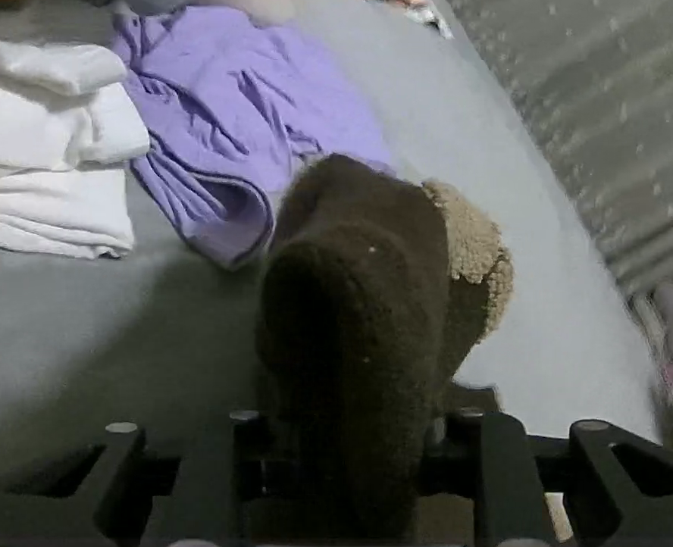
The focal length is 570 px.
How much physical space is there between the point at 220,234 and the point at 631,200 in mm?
2280

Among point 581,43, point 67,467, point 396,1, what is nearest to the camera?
point 67,467

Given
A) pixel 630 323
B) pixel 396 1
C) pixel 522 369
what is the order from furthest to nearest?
pixel 630 323
pixel 396 1
pixel 522 369

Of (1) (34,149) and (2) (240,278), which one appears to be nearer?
(1) (34,149)

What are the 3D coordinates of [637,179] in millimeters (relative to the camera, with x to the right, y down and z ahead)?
(1242, -382, 2078)

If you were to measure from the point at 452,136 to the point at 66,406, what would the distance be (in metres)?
0.613

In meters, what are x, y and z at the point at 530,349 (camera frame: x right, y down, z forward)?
(0.198, 0.079, 0.553)

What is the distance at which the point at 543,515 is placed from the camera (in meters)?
0.069

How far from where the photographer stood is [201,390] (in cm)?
20.8

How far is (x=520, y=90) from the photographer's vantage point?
84.53 inches

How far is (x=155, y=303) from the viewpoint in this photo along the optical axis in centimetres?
21.1

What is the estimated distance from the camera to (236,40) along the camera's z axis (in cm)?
32.5

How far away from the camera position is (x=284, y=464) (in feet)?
0.343

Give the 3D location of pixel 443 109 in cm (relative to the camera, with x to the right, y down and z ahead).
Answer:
(14.3, -22.0, 72.7)

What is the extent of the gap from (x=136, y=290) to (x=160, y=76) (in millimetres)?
114

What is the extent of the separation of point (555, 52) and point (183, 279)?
7.320 feet

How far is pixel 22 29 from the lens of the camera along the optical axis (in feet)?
0.612

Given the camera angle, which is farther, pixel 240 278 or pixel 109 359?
pixel 240 278

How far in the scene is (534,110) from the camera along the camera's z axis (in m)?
2.150

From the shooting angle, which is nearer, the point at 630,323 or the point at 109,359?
the point at 109,359

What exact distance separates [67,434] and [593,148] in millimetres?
2329

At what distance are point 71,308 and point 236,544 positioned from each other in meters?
0.142

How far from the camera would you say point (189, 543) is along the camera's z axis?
6.3cm
